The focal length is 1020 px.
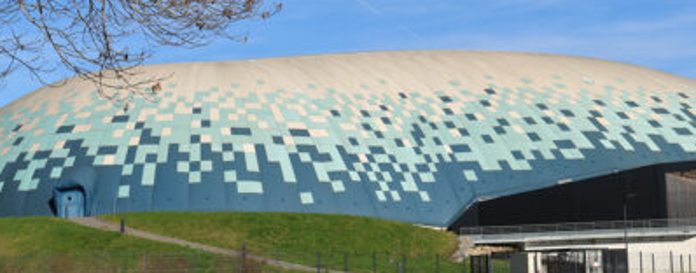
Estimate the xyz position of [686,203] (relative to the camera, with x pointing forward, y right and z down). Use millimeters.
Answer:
(72178, 24276, 4825)

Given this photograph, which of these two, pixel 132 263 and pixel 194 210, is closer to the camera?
pixel 132 263

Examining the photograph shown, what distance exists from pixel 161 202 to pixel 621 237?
32.8m

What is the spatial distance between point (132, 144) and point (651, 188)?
39.0 m

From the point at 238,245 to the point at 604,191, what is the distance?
2814 centimetres

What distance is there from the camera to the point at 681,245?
68151 mm

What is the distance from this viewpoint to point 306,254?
5786 centimetres

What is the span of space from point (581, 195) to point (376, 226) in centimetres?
1642

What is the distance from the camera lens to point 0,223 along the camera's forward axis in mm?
68453

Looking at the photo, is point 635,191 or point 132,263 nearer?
point 132,263

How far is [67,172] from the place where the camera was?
77.2m

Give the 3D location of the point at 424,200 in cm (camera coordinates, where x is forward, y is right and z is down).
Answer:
(7887, 591, 494)

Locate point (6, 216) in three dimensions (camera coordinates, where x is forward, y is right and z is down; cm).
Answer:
(7581, -2492, 582)

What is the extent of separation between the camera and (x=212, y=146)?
78322mm

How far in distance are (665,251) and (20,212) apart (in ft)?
151

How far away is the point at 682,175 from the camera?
2841 inches

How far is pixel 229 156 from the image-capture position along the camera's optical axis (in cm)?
7730

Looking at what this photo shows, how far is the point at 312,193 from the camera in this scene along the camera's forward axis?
75.3 meters

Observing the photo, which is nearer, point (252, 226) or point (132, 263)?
point (132, 263)

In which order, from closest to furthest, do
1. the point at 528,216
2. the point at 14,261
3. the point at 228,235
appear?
the point at 14,261, the point at 228,235, the point at 528,216

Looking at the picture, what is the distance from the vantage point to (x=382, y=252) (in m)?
64.7

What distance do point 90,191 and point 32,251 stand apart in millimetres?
14791

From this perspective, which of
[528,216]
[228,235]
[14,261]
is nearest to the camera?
[14,261]
